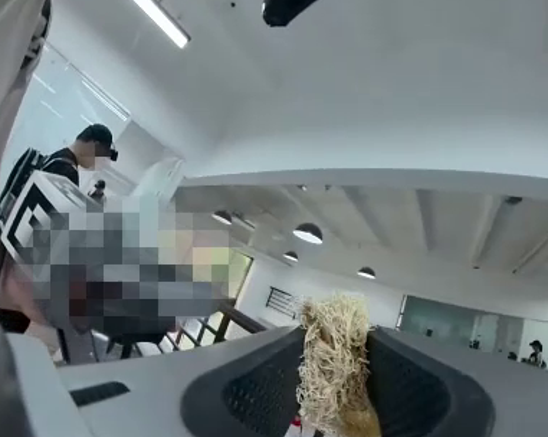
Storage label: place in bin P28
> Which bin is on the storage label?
The storage label says bin P28.
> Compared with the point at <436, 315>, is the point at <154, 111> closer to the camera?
Yes
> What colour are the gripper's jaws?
Black
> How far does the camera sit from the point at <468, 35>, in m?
0.86 meters
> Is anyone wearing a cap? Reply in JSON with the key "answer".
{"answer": "yes"}
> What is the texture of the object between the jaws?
Rough, tangled fibres
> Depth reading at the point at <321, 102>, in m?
1.60 meters
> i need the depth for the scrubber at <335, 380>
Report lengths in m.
0.09 meters
